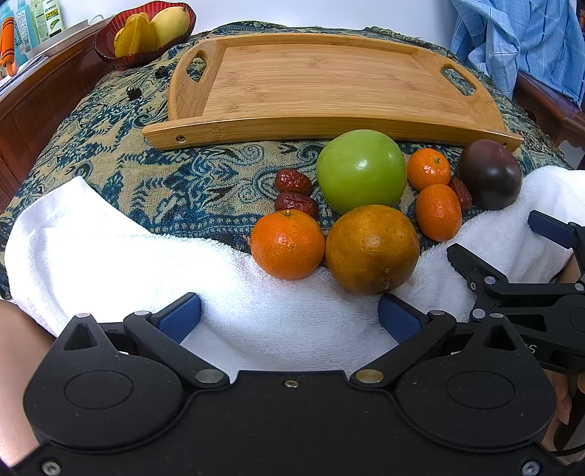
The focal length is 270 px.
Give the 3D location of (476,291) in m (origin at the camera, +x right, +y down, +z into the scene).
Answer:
(0.107, 0.035, 0.128)

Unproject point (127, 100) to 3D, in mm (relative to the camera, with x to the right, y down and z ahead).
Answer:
(-215, -171, 284)

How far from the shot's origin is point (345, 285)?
5.56 inches

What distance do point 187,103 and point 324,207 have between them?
15.6 cm

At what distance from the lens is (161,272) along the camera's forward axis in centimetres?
15.1

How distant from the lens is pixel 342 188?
6.19 inches

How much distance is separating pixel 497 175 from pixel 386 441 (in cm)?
21.2

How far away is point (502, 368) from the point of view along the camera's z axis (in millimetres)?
50

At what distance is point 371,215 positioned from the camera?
0.441 feet

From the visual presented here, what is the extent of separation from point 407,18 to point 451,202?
779mm

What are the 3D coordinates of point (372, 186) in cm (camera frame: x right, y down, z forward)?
(4.7, -2.5, 15.2)

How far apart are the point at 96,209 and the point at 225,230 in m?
0.115

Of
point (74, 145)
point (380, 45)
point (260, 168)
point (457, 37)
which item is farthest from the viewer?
point (457, 37)

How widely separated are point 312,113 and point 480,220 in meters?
0.157

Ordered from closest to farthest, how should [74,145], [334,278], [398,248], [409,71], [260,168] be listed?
[398,248] < [334,278] < [260,168] < [74,145] < [409,71]

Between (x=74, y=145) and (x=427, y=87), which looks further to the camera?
(x=427, y=87)

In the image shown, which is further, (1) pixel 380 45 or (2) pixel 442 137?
(1) pixel 380 45

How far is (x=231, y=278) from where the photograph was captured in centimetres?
14.9

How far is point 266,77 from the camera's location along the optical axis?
27.2 centimetres

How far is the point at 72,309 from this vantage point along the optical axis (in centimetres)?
13.4

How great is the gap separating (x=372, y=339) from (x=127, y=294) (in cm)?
14.6

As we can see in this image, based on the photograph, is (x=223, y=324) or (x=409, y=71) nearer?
(x=223, y=324)

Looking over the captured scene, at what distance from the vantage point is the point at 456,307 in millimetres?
146
